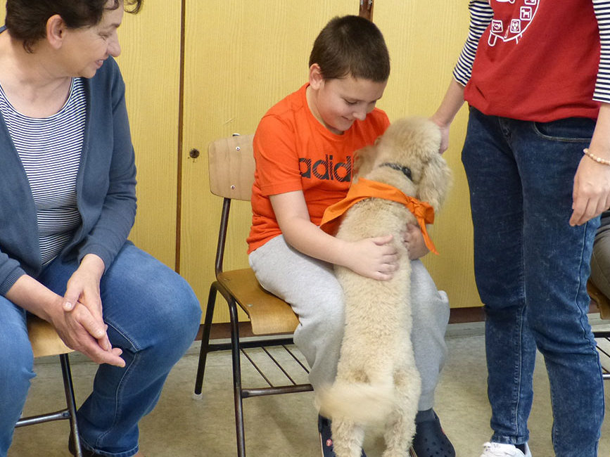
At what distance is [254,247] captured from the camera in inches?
82.0

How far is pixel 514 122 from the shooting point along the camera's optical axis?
5.37 feet

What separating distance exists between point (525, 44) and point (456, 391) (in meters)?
1.38

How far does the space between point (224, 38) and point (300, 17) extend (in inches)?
10.4

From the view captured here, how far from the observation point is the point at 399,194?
1838mm

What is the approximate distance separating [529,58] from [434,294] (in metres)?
0.65

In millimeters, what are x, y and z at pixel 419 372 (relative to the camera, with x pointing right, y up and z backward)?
(276, -348, -1835)

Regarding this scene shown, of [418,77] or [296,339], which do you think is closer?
[296,339]

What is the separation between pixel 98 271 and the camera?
5.56 ft

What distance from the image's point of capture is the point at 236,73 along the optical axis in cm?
252

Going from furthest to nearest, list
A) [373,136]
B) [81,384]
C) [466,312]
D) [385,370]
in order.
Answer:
[466,312]
[81,384]
[373,136]
[385,370]

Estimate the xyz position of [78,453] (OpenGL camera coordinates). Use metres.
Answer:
(-0.53, -0.52, -1.79)

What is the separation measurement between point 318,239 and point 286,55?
93 cm

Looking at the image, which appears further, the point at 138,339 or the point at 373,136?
the point at 373,136

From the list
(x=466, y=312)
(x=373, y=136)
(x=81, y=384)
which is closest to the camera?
(x=373, y=136)

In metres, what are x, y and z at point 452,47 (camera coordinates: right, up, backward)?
(0.52, 0.64, -2.68)

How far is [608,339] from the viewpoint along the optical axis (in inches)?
116

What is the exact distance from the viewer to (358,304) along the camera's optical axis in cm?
177

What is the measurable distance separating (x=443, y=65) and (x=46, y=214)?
1.53 m

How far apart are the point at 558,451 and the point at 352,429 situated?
19.2 inches

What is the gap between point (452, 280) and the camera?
116 inches

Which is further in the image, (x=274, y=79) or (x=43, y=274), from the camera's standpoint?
(x=274, y=79)

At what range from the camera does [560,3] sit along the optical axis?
1.48 metres
